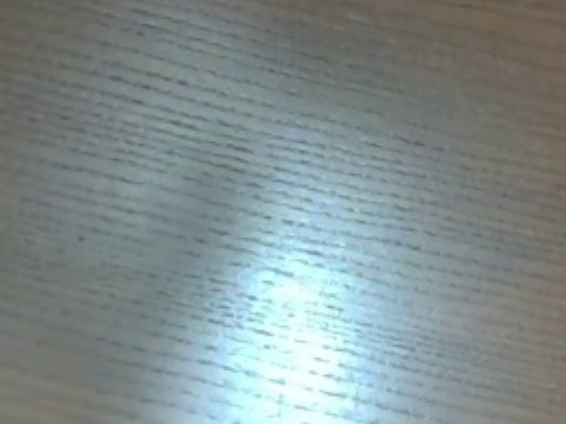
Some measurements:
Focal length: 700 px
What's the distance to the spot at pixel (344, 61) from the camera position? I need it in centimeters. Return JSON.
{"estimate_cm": 18.8}
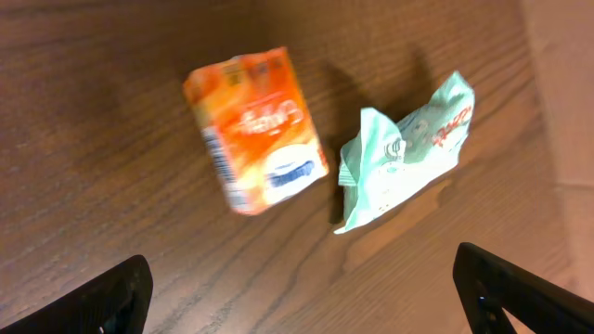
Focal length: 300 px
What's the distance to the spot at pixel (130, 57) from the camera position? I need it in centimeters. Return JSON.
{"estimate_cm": 15.8}
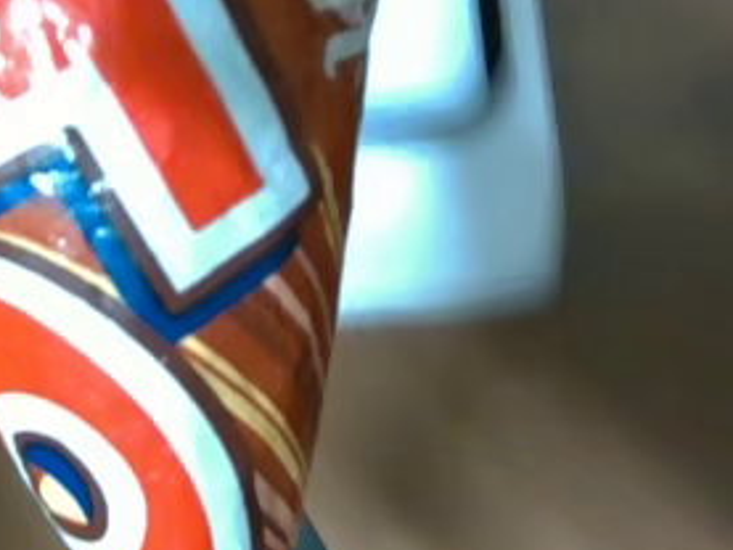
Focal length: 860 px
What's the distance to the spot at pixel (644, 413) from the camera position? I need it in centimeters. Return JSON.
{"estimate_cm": 24.8}
